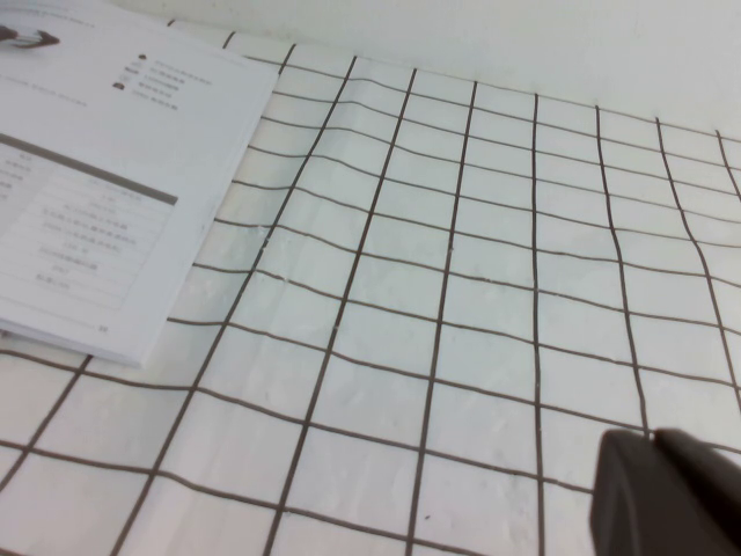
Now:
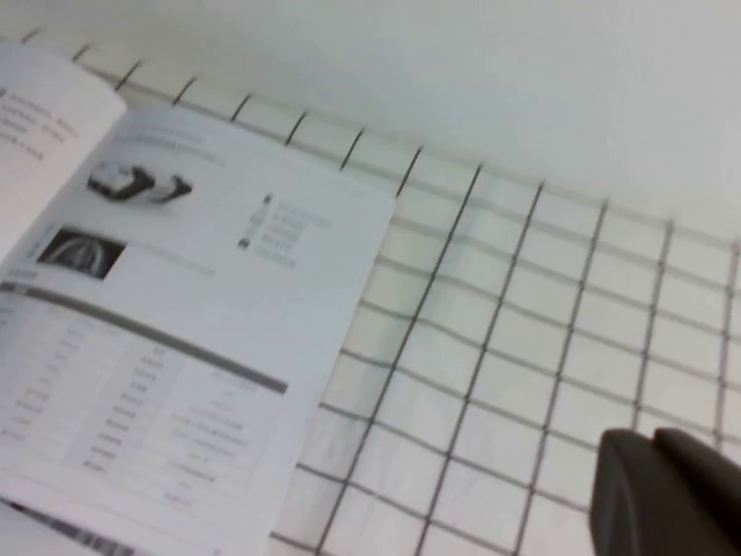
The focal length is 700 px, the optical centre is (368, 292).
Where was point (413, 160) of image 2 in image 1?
[289, 53]
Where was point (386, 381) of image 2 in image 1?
[285, 198]
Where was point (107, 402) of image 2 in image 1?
out of view
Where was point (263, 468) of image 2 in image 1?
[156, 262]
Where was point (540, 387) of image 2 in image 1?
[441, 201]
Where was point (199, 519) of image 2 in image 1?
[83, 299]
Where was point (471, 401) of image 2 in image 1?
[376, 213]
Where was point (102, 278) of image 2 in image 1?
out of view
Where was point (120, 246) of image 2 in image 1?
out of view
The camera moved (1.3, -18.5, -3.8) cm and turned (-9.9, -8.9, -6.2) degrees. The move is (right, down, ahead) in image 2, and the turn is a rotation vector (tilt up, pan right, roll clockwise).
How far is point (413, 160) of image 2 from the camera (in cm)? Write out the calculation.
In image 1: (289, 53)
Lens distortion: small
Corrected for the turn = (289, 53) rotated by (9.9, 8.9, 6.2) degrees = (431, -93)
Shift in y = -93 - 160 = -253 px
Pixels from centre = -93 - 292 = -385 px
Depth = (focal length * move down - pixels from centre * move ahead) / shift = (700 * (-18.5) - (-385) * (-3.8)) / (-253) = (-12950 - 1463) / (-253) = -14413 / (-253) = 57.0 cm
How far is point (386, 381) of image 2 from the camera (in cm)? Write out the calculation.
In image 1: (285, 198)
Lens distortion: small
Corrected for the turn = (285, 198) rotated by (9.9, 8.9, 6.2) degrees = (411, 69)
Shift in y = 69 - 381 = -312 px
Pixels from centre = 69 - 292 = -223 px
Depth = (focal length * move down - pixels from centre * move ahead) / shift = (700 * (-18.5) - (-223) * (-3.8)) / (-312) = (-12950 - 847.4) / (-312) = -13797.4 / (-312) = 44.2 cm
